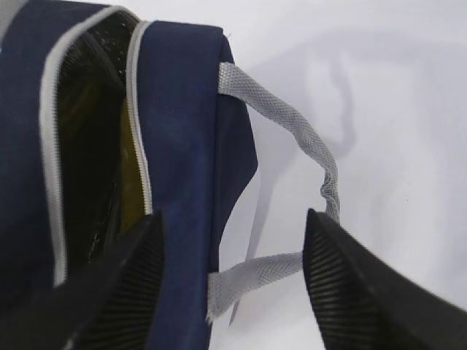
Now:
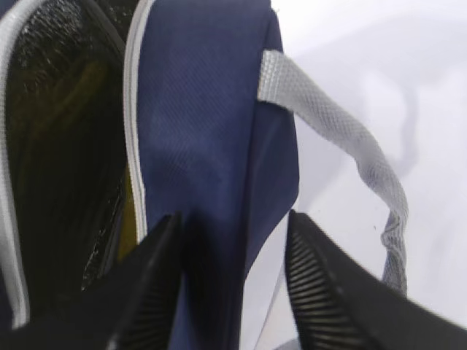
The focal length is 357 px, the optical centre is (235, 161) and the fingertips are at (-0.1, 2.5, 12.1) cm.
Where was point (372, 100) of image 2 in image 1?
[316, 96]
